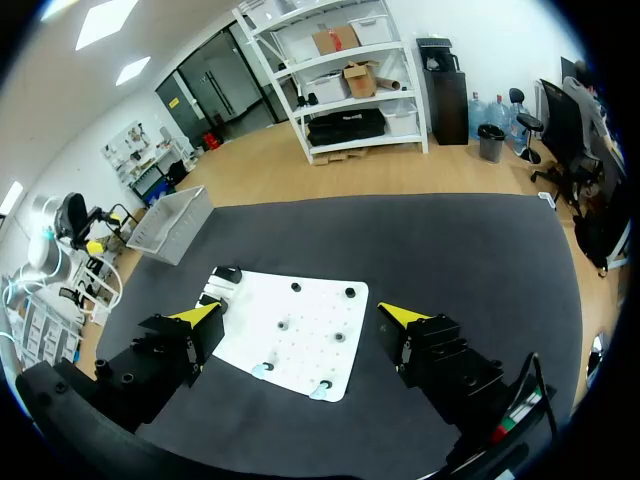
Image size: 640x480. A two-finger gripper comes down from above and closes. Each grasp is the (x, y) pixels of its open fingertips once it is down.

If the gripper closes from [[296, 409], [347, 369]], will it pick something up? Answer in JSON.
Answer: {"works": true}

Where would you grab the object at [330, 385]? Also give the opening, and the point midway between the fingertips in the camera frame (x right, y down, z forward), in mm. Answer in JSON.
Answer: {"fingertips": [[300, 396], [341, 380]], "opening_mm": 54, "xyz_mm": [16, 181, 197]}

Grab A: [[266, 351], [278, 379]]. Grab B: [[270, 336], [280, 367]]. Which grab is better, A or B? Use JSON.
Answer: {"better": "A", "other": "slips"}

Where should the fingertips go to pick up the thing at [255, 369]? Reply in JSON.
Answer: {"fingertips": [[266, 350], [277, 381]]}

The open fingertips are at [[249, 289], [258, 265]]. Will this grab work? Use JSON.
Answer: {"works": false, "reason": "misses"}

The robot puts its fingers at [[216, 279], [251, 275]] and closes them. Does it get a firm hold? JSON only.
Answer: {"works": true}

